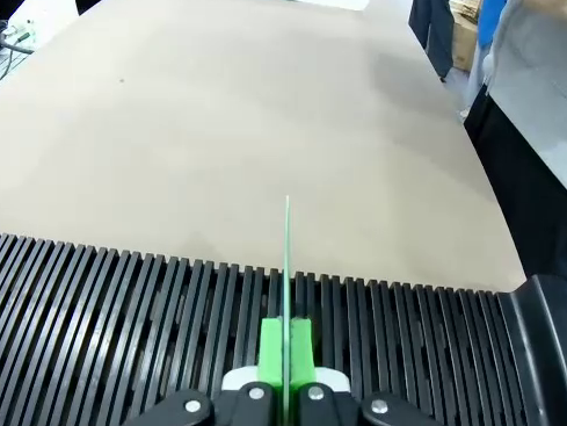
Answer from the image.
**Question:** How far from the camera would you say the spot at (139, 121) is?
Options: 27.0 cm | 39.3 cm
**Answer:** 39.3 cm

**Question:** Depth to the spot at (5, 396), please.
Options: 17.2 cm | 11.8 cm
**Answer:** 17.2 cm

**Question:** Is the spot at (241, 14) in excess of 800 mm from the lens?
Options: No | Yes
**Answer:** No

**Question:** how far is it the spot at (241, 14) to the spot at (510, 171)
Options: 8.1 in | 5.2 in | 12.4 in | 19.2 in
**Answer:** 19.2 in

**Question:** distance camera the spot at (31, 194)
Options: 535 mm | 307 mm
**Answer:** 307 mm

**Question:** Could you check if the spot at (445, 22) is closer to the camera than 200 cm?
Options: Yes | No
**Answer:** No

